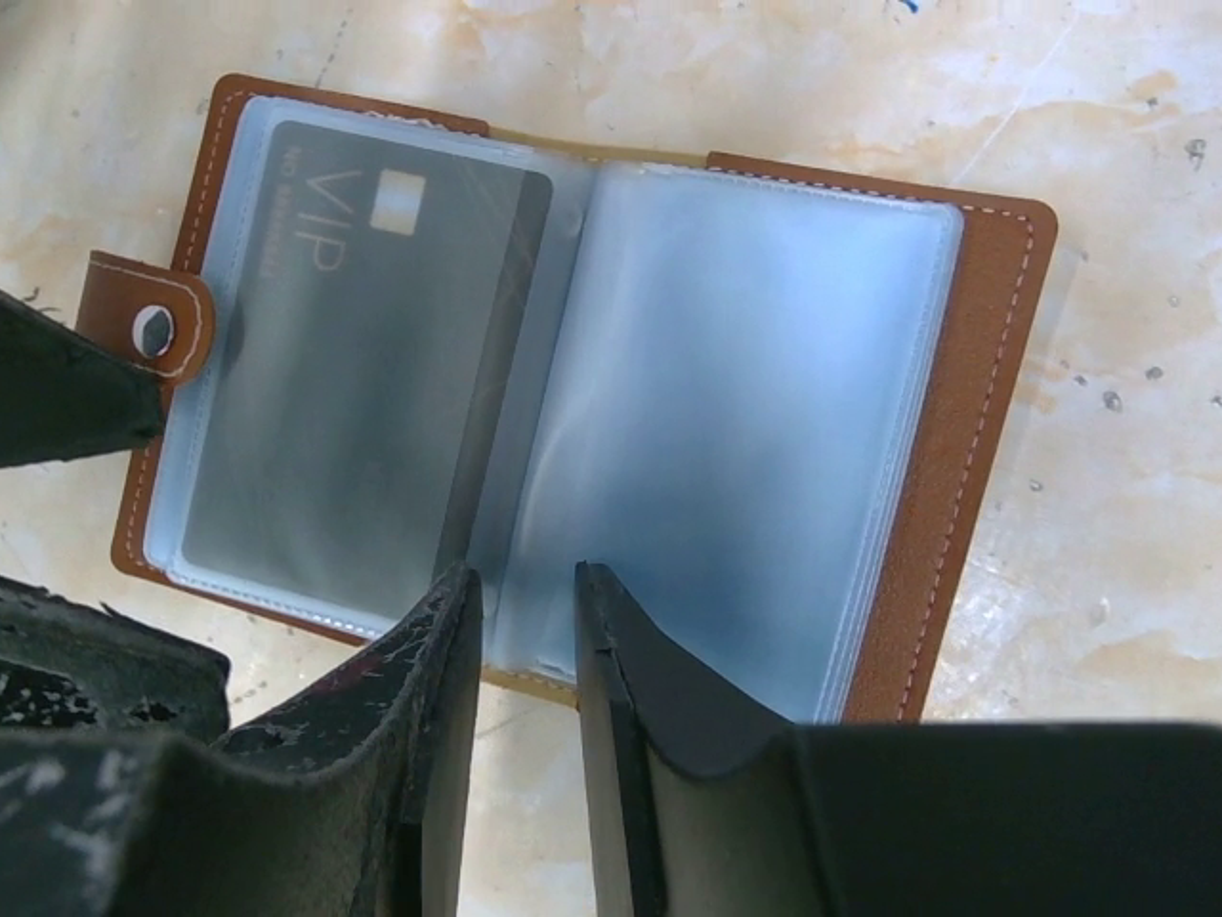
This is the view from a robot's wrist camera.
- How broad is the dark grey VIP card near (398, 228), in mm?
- Around 56 mm across.
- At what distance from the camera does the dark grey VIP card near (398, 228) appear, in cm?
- It's 15.2 cm away.
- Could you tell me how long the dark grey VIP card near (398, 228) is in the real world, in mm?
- I'd put the dark grey VIP card near (398, 228) at 86 mm.
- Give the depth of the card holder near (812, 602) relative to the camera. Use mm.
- It's roughly 142 mm from the lens.
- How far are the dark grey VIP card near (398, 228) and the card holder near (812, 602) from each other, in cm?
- About 10.0 cm, straight-line.
